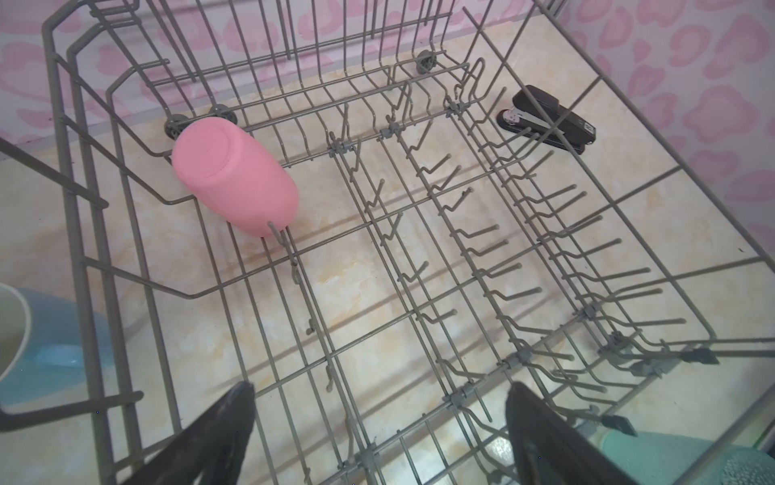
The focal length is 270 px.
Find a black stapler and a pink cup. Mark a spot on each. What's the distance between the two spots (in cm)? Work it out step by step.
Black stapler: at (518, 118), depth ~ 44.9 cm
Pink cup: at (227, 169), depth ~ 21.1 cm
Difference across the image ~ 37.7 cm
Depth difference = 44.9 - 21.1 = 23.8 cm
Distance = sqrt(difference across the image**2 + depth difference**2) = sqrt(37.7**2 + 23.8**2) = 44.6 cm
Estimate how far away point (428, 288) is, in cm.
33.7
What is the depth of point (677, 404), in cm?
33.7
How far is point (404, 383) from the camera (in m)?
0.302
